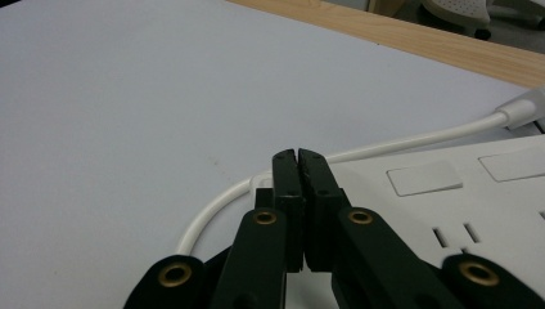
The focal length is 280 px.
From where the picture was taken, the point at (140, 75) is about 22.8 centimetres away.
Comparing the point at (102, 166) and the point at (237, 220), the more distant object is the point at (102, 166).
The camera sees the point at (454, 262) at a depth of 5.7 centimetres.
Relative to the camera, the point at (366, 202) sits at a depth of 11.6 centimetres.
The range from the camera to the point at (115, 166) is 16.9 centimetres.
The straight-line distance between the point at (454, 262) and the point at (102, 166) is 18.1 centimetres.
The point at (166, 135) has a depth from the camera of 18.3 centimetres.
